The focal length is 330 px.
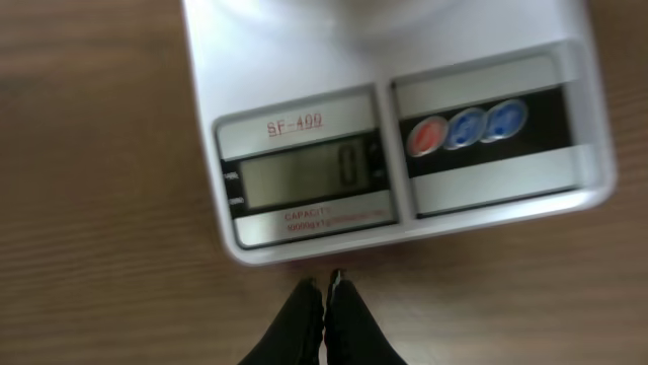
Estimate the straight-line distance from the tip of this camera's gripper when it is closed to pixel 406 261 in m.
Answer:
0.057

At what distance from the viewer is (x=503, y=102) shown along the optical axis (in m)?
0.124

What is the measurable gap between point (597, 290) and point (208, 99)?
0.176 m

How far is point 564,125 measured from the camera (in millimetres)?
121

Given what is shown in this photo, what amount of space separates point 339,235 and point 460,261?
5.3 cm

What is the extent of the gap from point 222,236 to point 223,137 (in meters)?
0.041

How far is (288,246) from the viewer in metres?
0.133

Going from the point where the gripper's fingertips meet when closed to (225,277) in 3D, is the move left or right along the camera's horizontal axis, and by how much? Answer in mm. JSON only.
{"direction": "left", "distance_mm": 45}

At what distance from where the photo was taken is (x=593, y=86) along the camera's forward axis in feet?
0.394

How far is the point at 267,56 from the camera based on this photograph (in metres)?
0.134

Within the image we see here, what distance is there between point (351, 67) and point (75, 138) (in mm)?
144

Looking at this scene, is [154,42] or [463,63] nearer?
[463,63]

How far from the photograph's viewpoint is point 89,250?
0.521ft

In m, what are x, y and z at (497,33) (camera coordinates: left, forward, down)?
(-0.065, 0.124, -0.056)

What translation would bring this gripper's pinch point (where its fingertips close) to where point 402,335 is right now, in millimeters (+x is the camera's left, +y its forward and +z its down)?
(-33, 42, 30)

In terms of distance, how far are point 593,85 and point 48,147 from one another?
0.247 metres

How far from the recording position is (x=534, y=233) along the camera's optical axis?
0.135m

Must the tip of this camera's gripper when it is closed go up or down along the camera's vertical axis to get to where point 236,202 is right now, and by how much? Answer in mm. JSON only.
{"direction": "up", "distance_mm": 26}

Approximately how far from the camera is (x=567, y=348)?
0.425 ft

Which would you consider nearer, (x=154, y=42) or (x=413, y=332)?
(x=413, y=332)

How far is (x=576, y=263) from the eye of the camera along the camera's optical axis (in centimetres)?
13.2

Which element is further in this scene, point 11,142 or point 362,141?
point 11,142

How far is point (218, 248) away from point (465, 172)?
0.111m

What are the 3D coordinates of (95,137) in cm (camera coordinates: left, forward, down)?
(11.7, 16.4, -2.3)

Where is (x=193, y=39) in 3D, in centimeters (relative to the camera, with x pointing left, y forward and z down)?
(5.7, 13.9, -6.1)
